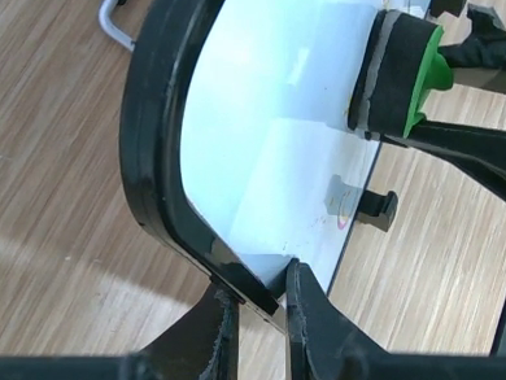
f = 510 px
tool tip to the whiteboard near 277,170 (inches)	1.9
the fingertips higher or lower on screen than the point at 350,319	higher
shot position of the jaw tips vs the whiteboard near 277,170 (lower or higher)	lower
